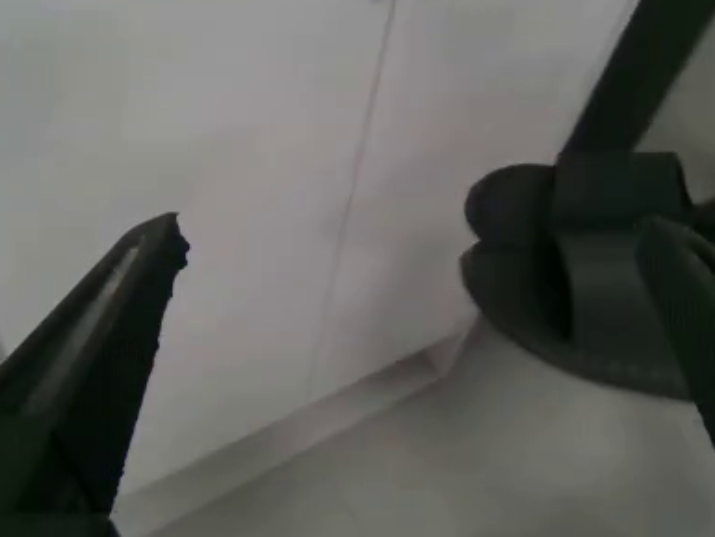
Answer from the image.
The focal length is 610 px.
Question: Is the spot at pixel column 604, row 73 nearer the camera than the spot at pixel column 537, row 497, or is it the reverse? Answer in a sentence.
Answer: Of the two, the spot at pixel column 604, row 73 and the spot at pixel column 537, row 497, the one nearest the camera is the spot at pixel column 604, row 73.

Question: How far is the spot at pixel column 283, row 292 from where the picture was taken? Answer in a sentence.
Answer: The distance between the lens and the spot at pixel column 283, row 292 is 366 mm.

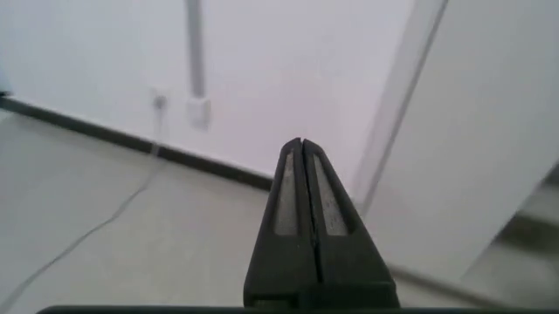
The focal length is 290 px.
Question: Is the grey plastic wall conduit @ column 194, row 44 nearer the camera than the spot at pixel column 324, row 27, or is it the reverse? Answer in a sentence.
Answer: Of the two, the grey plastic wall conduit @ column 194, row 44 and the spot at pixel column 324, row 27, the one nearest the camera is the spot at pixel column 324, row 27.

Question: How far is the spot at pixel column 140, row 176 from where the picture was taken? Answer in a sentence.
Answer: The distance between the lens and the spot at pixel column 140, row 176 is 920 mm.

